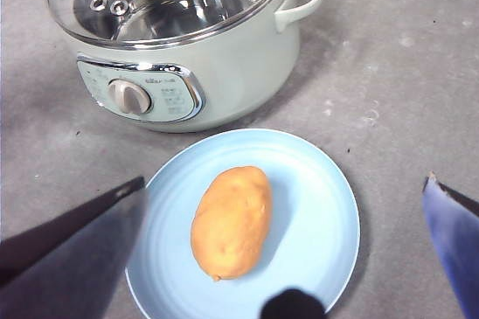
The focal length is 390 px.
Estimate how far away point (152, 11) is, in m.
0.491
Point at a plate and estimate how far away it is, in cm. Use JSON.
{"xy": [325, 201], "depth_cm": 36.6}
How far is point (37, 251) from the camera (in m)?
0.081
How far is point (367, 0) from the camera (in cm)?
56.6
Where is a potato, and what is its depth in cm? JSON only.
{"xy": [232, 220], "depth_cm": 30.5}
